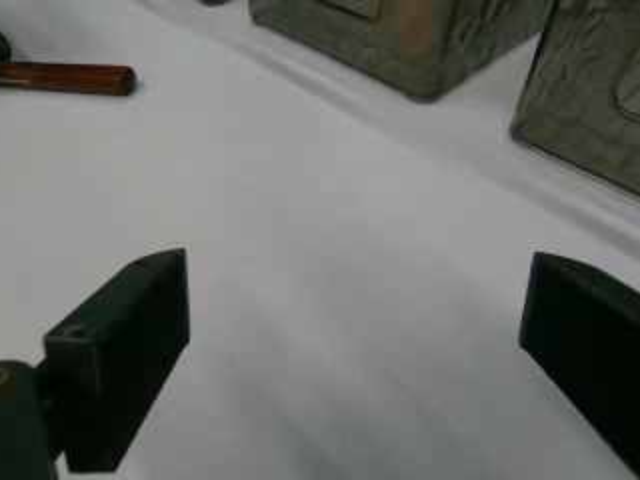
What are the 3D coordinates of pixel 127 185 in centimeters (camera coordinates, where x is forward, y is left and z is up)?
(18.9, 8.5, 2.4)

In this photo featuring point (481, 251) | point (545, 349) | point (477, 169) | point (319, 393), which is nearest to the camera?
point (545, 349)

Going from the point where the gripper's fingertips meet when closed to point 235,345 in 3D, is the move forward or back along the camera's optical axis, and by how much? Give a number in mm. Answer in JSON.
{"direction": "forward", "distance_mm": 27}

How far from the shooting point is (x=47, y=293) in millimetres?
154

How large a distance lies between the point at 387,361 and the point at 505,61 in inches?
7.76

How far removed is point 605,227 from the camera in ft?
0.549

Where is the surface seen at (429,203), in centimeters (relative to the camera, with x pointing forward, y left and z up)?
(17.7, -4.4, 1.5)

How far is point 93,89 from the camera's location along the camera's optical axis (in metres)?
0.236

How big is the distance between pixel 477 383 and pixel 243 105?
0.564 ft

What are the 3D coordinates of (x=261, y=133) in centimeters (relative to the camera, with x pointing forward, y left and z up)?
(21.0, 2.9, 5.2)

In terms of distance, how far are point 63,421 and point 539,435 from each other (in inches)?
4.60

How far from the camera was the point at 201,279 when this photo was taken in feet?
0.512

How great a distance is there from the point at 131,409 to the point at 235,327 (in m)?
0.073

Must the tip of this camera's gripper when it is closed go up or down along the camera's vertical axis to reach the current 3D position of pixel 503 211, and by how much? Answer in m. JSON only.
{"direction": "up", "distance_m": 0.020}

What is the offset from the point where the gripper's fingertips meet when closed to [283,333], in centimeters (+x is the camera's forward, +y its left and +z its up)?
(2.9, 1.9, -2.2)

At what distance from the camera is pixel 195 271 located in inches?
6.24

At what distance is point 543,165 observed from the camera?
0.190 m

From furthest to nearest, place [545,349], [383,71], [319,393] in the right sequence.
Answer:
[383,71] > [319,393] > [545,349]

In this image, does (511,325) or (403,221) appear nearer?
(511,325)

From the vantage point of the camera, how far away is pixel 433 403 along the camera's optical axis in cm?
12.6

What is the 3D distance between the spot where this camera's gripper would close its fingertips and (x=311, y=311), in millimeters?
39

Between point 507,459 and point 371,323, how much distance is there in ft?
0.174

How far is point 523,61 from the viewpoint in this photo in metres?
0.246

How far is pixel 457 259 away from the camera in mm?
159

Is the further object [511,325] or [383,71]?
[383,71]

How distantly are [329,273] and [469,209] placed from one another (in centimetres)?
6.4

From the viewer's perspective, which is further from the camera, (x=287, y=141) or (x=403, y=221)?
(x=287, y=141)
